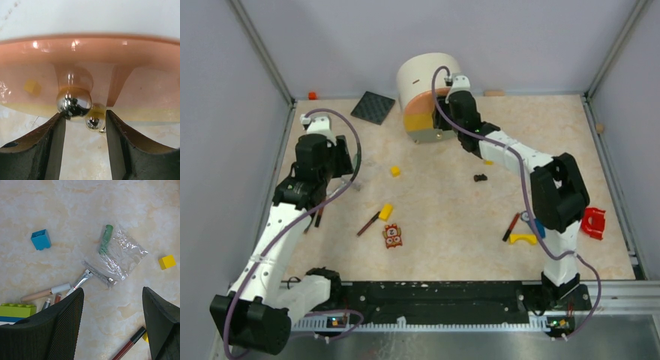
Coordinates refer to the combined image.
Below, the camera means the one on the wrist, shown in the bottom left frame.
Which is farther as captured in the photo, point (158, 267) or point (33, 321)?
point (158, 267)

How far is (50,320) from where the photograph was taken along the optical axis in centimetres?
7.8

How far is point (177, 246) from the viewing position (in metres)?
0.357

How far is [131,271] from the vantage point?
0.357 metres

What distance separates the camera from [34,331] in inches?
2.31

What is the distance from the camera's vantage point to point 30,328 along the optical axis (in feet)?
0.189

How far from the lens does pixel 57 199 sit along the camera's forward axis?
39.9cm

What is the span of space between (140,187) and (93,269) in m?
0.237

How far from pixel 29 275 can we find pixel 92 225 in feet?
0.585

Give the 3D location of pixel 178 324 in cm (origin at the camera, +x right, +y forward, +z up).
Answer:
(3.8, 6.6, -2.4)

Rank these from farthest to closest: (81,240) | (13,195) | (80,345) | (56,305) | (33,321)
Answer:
(13,195), (81,240), (80,345), (56,305), (33,321)

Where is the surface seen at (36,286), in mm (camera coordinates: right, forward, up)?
(-113, 369, -35)

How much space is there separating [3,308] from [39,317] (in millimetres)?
290

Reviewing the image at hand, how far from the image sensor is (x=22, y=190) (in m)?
0.408

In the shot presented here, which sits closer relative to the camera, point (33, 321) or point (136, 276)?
point (33, 321)

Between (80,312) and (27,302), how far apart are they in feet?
0.848

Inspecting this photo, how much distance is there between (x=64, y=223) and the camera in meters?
0.387
